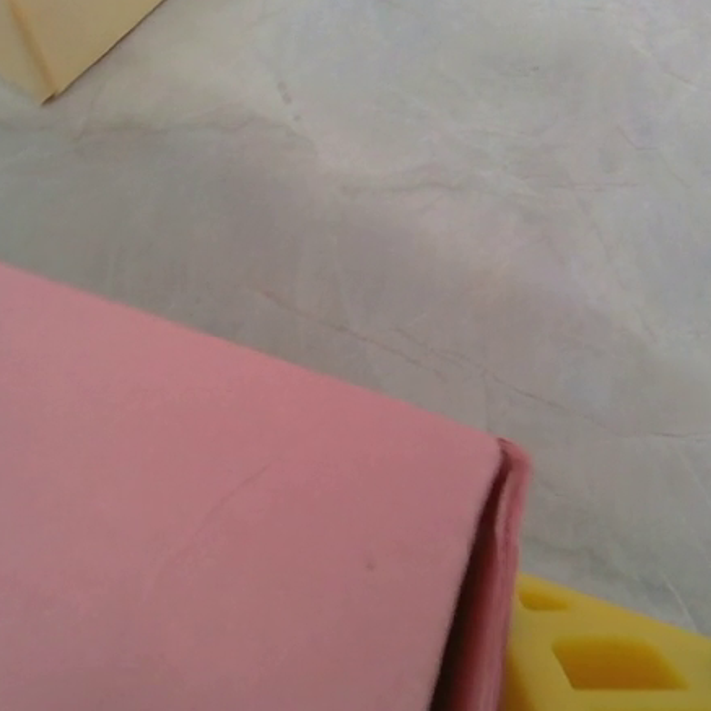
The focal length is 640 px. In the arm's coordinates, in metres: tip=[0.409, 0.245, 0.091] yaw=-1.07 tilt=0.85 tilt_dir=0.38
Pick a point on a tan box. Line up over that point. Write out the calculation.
Tan box: at (34, 26)
Going straight down, the gripper lands at: (361, 611)
Gap right in the image ≈ -0.099 m
Gap up in the image ≈ 0.156 m
Image right, in the arm's axes = (cos(yaw), sin(yaw)) = (cos(-1.07), sin(-1.07)) = (0.480, -0.877)
Image up, in the arm's axes = (-sin(yaw), cos(yaw)) = (0.877, 0.480)
Move = gap right * image right + gap up * image up = -0.099 * (0.480, -0.877) + 0.156 * (0.877, 0.480) = (0.089, 0.162) m
Goal = tip + move = (0.409, 0.245) + (0.089, 0.162) = (0.498, 0.407) m
Distance to move = sqrt(0.089^2 + 0.162^2) = 0.185 m
Lined up already (within 0.02 m)? 0.185 >= 0.02, so no
